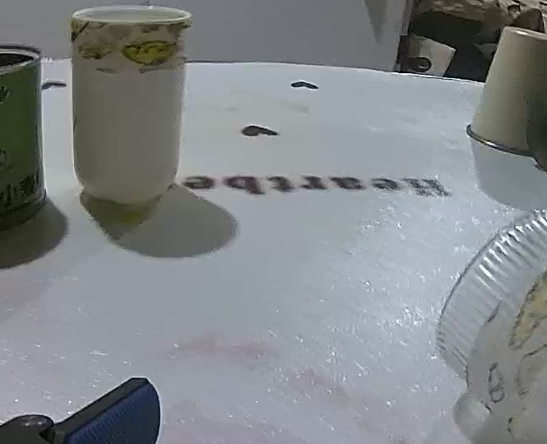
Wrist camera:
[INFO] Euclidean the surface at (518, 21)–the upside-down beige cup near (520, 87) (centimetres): 110
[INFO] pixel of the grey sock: not found
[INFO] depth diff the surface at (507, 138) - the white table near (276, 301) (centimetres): 23
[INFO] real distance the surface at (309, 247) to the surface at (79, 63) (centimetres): 15
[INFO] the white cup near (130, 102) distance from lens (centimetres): 28
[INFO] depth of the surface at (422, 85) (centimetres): 66
